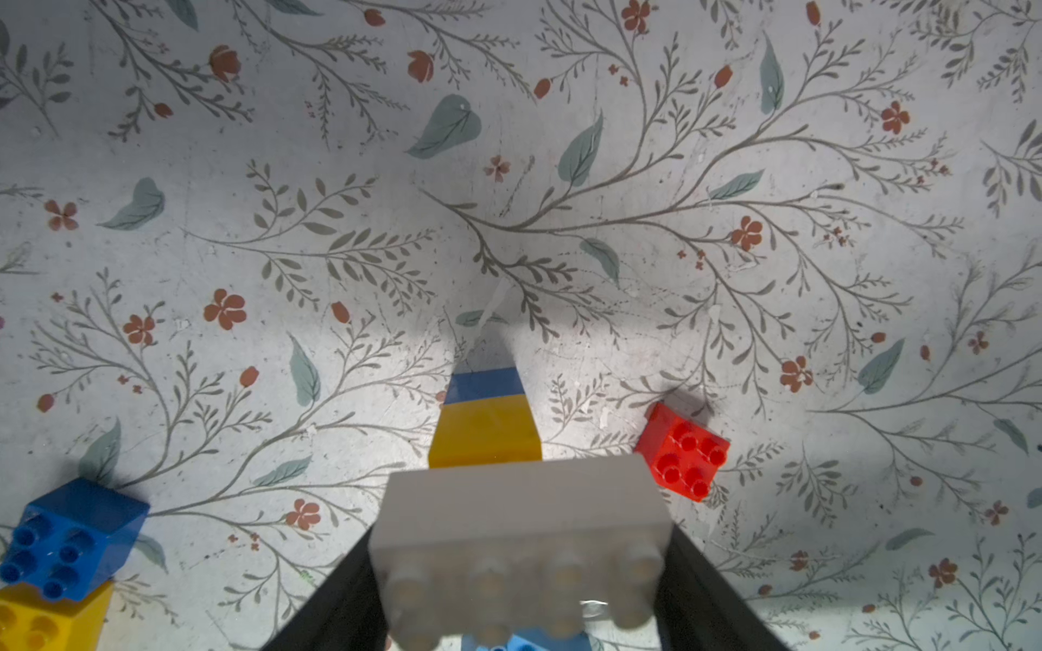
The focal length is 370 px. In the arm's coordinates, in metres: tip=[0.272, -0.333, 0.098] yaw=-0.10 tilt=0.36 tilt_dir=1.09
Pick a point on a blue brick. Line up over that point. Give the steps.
Blue brick: at (486, 378)
Spot straight below the gripper: (520, 532)
Gap right in the image ~ -0.005 m
Gap up in the image ~ 0.019 m
Image right, in the arm's axes = (cos(yaw), sin(yaw)) = (cos(-0.10), sin(-0.10)) = (0.995, -0.100)
Image up, in the arm's axes = (-sin(yaw), cos(yaw)) = (0.100, 0.995)
Move = gap right * image right + gap up * image up = -0.005 * (0.995, -0.100) + 0.019 * (0.100, 0.995) = (-0.003, 0.019) m
New position = tip + move = (0.272, -0.333) + (-0.003, 0.019) = (0.269, -0.314) m
Length of the move = sqrt((-0.003)**2 + 0.019**2) = 0.019 m
Already lined up (within 0.02 m)? 0.019 < 0.02, so yes
